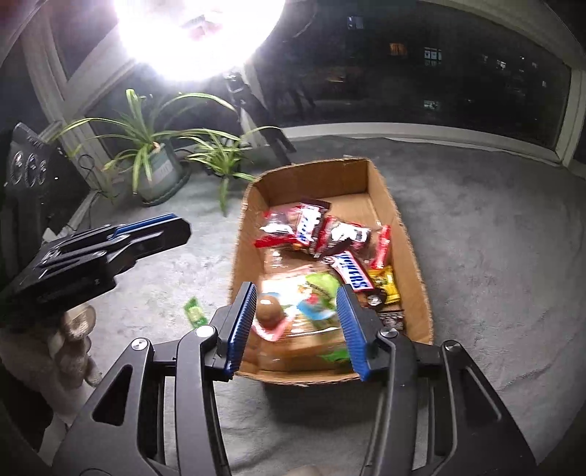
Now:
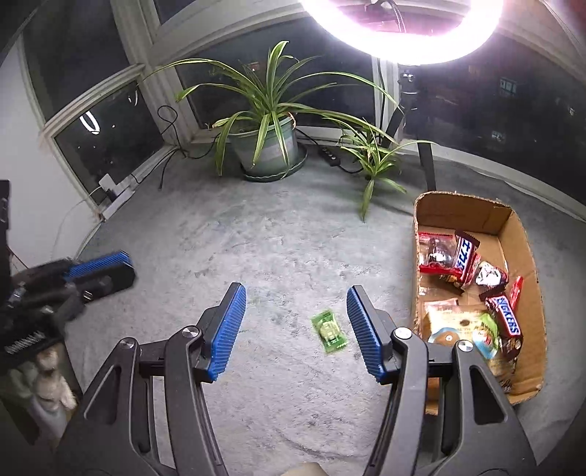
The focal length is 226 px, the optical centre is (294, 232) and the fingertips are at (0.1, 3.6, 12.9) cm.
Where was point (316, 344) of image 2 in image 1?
[187, 327]
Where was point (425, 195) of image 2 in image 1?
[263, 177]
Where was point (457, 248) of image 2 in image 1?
[300, 216]
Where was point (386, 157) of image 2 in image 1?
[231, 154]
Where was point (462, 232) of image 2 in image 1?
[308, 199]
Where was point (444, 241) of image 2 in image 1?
[287, 213]
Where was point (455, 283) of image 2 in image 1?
[302, 250]
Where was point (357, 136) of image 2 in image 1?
[203, 144]
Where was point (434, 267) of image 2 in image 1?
[269, 240]
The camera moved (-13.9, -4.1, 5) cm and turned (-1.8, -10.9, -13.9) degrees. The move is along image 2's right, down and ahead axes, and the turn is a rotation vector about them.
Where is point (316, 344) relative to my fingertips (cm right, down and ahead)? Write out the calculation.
In image 1: (187, 327)
Lens distortion: too large to triangulate
Estimated depth ~ 23.2 cm
Right of the camera ~ 2.5 cm
Down from the camera ~ 12.6 cm
Offset = (right, down, depth) - fingertips = (2.5, 12.6, 23.2) - (0.1, 3.6, 12.9) = (2.4, 9.0, 10.3) cm
Would the fingertips close on that exact spot? no
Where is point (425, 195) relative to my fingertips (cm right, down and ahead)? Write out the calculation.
In image 1: (263, 177)
Lens distortion: too large to triangulate
Estimated depth ~ 26.1 cm
Right of the camera ~ 17.5 cm
Down from the camera ~ -4.9 cm
Offset = (right, down, depth) - fingertips = (17.5, -4.9, 26.1) - (0.1, 3.6, 12.9) = (17.4, -8.5, 13.2) cm
Would the fingertips close on that exact spot? no
